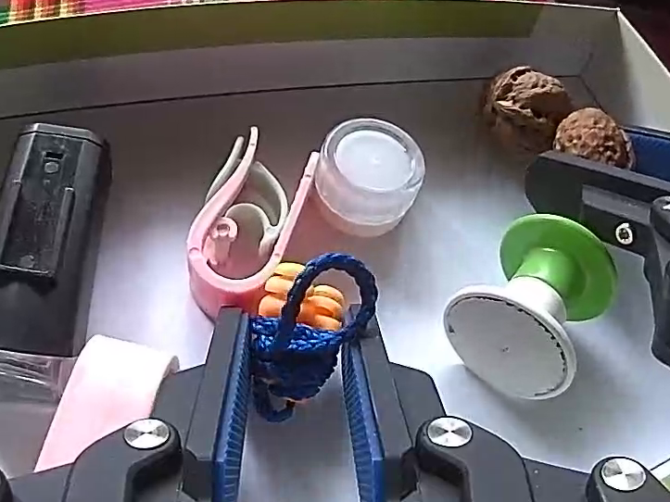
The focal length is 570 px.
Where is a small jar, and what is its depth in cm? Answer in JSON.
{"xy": [374, 174], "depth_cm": 14.1}
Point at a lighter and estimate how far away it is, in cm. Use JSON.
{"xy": [36, 252], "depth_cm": 11.2}
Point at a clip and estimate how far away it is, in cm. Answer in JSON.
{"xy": [239, 217], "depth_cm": 13.6}
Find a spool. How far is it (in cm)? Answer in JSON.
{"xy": [535, 307], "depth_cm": 10.5}
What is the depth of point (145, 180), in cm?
15.3
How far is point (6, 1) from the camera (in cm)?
19.7
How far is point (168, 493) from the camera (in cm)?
7.1
